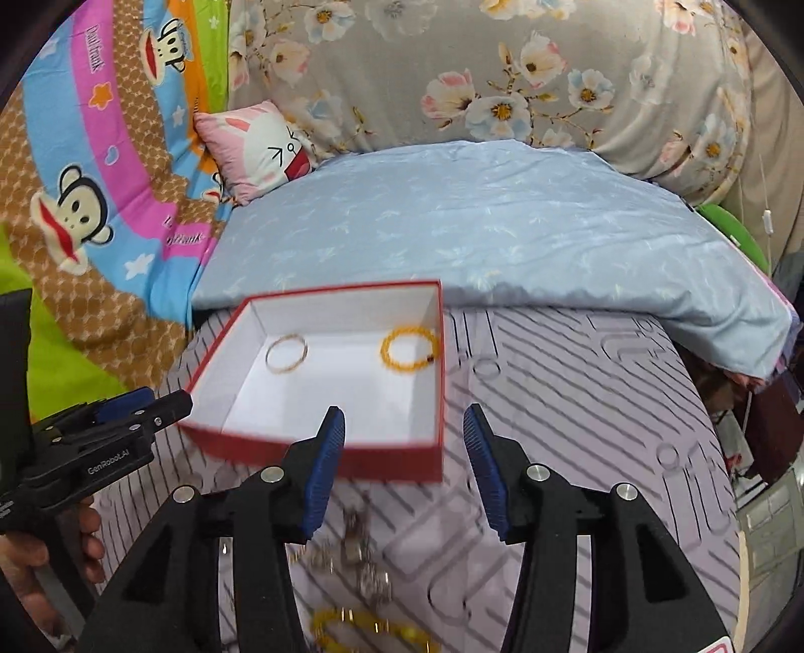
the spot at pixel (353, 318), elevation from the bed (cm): 2
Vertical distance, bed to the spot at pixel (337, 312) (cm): 3
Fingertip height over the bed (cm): 12
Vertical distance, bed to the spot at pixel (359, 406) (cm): 0
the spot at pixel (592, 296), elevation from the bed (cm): 2
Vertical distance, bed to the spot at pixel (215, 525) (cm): 17
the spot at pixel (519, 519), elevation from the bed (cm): 16
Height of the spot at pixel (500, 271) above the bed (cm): 4
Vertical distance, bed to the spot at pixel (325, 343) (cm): 0
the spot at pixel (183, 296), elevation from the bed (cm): 4
